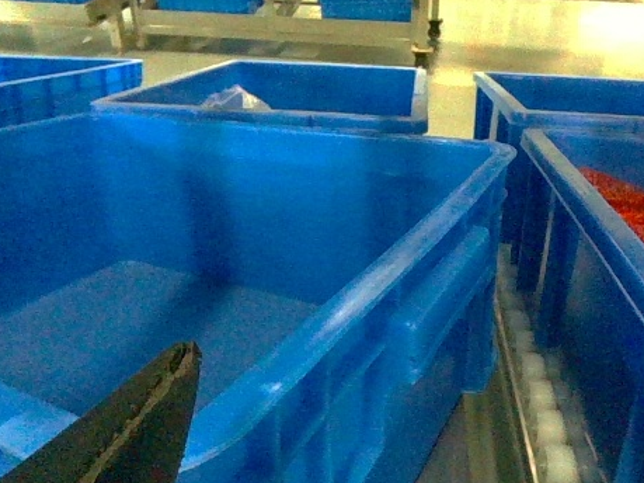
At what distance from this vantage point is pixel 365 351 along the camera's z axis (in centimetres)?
20.4

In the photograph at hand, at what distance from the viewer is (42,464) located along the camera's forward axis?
0.075 metres

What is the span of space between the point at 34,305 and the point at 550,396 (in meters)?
0.464

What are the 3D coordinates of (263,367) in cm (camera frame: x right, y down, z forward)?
(-1.6, 3.6, 16.3)

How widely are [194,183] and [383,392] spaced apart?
35.4 cm

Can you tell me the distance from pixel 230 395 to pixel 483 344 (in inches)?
9.84

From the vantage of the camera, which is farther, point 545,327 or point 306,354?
point 545,327

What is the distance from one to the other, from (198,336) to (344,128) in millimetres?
245

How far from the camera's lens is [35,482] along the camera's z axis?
7.1 centimetres

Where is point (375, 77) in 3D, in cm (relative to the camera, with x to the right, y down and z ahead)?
(9.5, -28.9, 98.1)

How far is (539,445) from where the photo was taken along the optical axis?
0.401 m

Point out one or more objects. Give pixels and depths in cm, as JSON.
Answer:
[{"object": "box", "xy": [197, 292], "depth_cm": 54.5}]

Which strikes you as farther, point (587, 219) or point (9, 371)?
point (9, 371)

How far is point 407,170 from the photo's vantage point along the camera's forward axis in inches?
16.28

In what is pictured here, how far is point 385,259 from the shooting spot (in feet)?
0.718

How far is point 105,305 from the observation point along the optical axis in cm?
53.8

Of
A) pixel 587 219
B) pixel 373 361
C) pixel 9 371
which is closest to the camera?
pixel 373 361

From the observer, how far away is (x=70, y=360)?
18.51 inches
